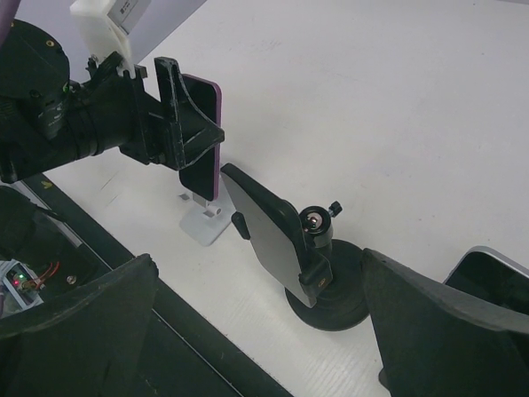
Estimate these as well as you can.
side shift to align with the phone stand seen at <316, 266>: 4.0 centimetres right.
